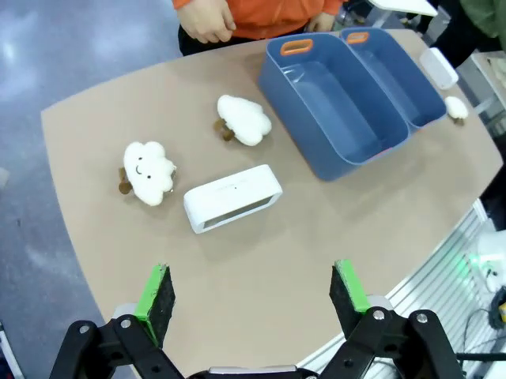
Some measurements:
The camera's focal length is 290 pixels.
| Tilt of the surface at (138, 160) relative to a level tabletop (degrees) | 6° |
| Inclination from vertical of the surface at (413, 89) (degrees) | 3° |
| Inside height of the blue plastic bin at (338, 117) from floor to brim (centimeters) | 8.6 centimeters |
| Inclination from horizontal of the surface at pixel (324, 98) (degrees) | 1° |
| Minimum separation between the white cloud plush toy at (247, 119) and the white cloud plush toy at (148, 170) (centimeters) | 11.2 centimeters |
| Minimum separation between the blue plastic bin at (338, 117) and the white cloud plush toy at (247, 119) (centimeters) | 3.1 centimeters |
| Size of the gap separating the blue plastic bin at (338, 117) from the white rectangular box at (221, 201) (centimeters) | 9.7 centimeters |
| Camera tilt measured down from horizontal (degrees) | 66° |
